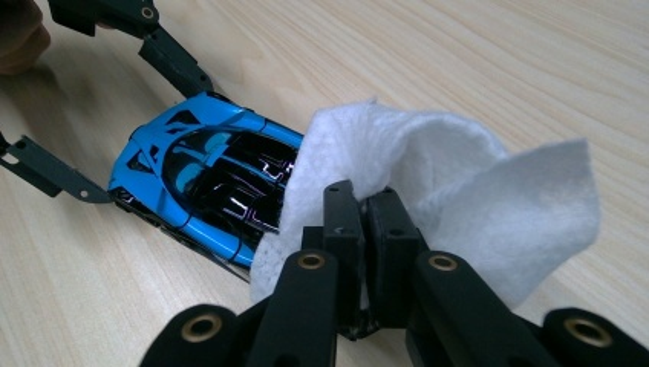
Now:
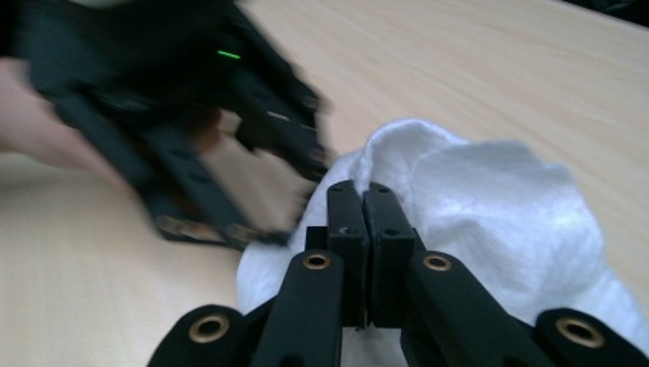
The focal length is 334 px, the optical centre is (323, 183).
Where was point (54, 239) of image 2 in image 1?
out of view
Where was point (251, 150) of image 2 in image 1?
[89, 33]
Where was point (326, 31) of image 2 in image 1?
out of view
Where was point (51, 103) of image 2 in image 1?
out of view
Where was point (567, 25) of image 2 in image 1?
out of view
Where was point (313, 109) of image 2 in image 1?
moved
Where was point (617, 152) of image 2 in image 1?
[520, 15]
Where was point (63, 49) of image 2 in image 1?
out of view
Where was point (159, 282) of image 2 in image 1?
[29, 195]
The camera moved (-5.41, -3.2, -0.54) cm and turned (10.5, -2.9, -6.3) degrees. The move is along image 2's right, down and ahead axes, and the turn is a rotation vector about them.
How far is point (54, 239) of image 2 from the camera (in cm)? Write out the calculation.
In image 1: out of view, so can't triangulate
Depth by eye ≈ 19.9 cm
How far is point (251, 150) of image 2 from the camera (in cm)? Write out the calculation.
In image 1: (89, 33)
Lens distortion: small
With the camera's turn undone = (89, 33) rotated by (-10.5, 2.9, 6.3) degrees = (140, 84)
Disparity in x = 140 − 251 = -111 px
Pixels from centre = 140 − 323 = -183 px
Depth = (focal length × move right − pixels from centre × move ahead) ÷ disparity = (334 × (-5.41) − (-183) × (-0.54)) ÷ (-111) = (-1806.94 − 98.82) ÷ (-111) = -1905.76 ÷ (-111) = 17.2 cm
